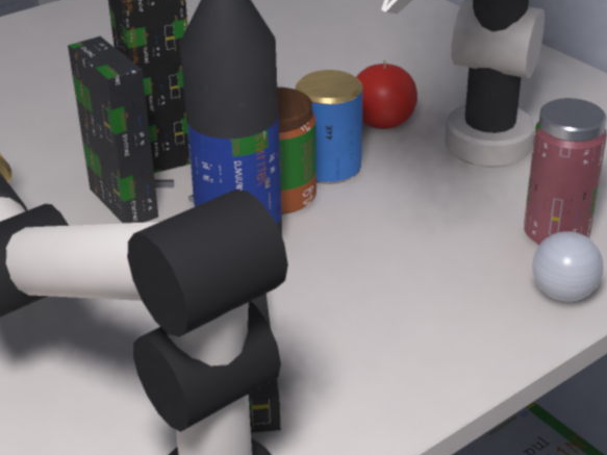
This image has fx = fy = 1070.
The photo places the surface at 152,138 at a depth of 1201 mm.
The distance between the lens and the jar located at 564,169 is 1034 mm.
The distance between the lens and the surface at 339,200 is 1177 mm.
